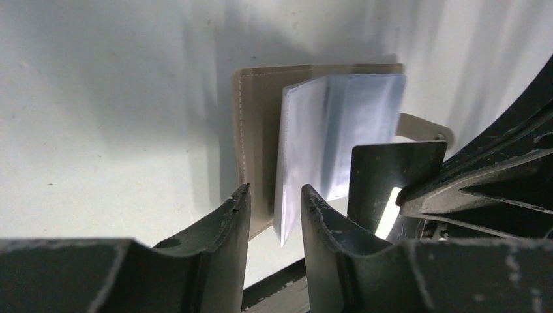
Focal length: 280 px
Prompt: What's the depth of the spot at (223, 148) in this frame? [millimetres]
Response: I'd say 160 millimetres.

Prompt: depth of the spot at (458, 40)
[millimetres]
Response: Roughly 266 millimetres from the viewpoint.

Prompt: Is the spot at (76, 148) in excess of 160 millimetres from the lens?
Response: no

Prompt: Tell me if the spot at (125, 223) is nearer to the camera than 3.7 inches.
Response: no

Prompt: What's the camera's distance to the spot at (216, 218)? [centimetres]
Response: Approximately 9.8 centimetres.

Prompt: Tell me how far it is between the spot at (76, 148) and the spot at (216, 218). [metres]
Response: It's about 0.072 metres.

